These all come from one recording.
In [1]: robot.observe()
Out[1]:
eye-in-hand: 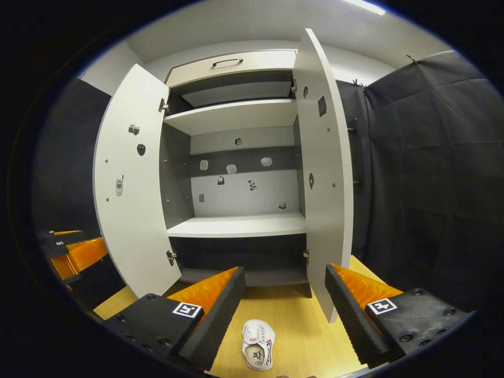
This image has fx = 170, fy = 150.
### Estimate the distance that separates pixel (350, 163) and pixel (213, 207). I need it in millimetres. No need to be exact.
681

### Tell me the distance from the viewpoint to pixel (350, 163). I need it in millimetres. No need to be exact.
190

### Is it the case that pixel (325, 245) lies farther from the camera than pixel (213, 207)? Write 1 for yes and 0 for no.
0

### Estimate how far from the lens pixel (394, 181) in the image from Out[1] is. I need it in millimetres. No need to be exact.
695

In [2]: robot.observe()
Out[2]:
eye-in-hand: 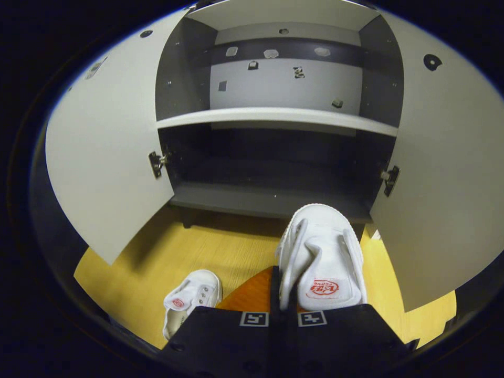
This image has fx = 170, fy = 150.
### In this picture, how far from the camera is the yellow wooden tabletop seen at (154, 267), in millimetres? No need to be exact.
327

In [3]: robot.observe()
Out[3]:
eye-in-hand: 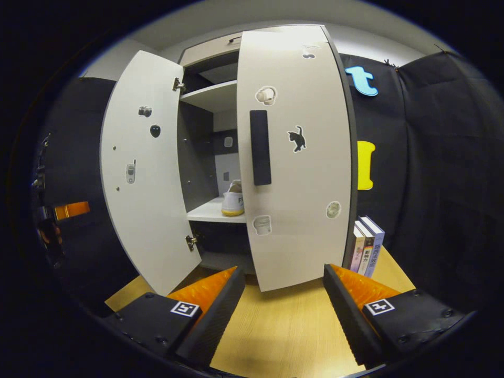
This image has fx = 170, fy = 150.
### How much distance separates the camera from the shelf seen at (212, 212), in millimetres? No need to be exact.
533

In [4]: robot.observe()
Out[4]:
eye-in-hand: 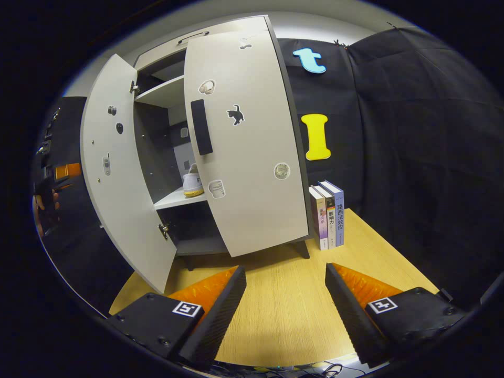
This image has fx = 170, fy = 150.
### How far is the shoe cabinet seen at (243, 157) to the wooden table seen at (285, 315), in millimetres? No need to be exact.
473

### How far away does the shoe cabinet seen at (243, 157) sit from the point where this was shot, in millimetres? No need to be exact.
393

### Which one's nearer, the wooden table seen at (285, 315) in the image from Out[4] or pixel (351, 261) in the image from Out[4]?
wooden table seen at (285, 315) in the image from Out[4]

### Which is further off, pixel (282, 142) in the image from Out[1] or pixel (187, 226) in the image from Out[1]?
pixel (282, 142) in the image from Out[1]

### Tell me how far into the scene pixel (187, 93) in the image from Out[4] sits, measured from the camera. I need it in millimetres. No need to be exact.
308

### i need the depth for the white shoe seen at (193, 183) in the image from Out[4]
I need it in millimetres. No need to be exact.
479

